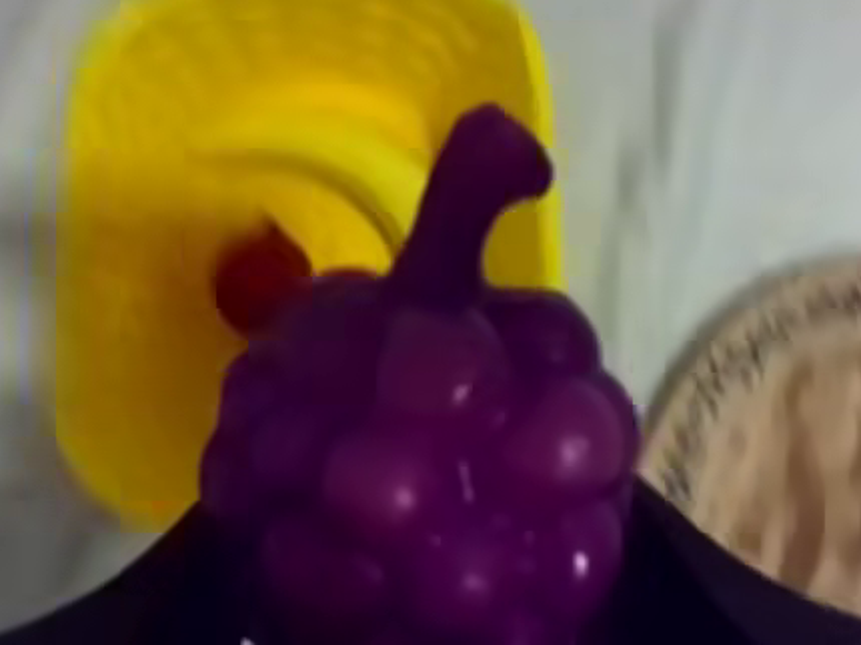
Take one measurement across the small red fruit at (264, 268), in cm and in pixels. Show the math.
Real size ~ 4.7 cm
Endpoints: (221, 312), (292, 241)
Size in pixels = sqrt((292 - 221)**2 + (312 - 241)**2) = 100 px
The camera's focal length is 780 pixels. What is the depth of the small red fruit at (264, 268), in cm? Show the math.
Distance = focal length * real size / size in pixels = 780 * 4.7 / 100 = 36.7 cm
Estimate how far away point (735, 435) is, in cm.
37.2
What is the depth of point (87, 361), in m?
0.288
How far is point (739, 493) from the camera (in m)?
0.365
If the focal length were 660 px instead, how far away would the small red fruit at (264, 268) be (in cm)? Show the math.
Distance = focal length * real size / size in pixels = 660 * 4.7 / 100 = 31.0 cm
